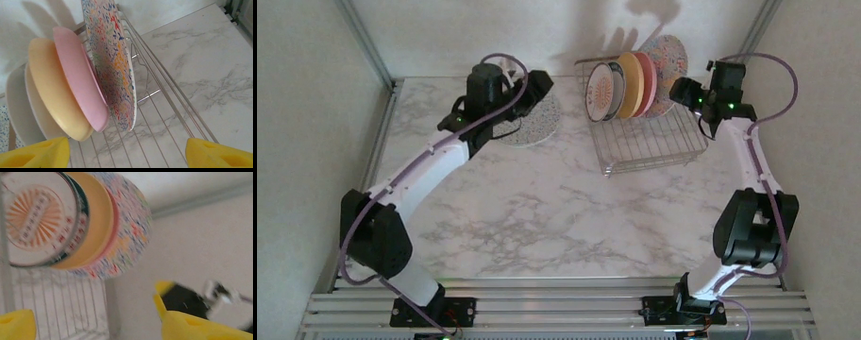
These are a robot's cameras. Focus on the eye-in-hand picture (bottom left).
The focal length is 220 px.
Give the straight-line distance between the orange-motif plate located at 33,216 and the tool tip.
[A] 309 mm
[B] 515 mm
A
